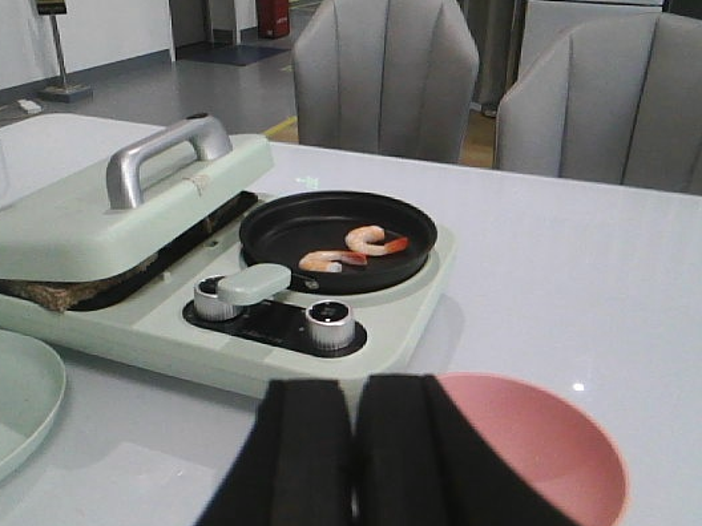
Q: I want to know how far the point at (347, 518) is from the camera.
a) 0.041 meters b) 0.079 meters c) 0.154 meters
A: b)
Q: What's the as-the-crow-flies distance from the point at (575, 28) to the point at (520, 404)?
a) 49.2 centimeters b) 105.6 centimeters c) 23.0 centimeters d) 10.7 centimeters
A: b)
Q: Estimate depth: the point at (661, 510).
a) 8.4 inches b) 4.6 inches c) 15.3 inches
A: c)
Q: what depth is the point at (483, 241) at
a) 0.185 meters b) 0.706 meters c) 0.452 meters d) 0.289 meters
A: b)
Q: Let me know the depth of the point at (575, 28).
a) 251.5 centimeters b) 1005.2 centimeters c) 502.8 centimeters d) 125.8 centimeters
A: d)
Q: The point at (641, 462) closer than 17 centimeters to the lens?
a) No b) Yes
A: a)
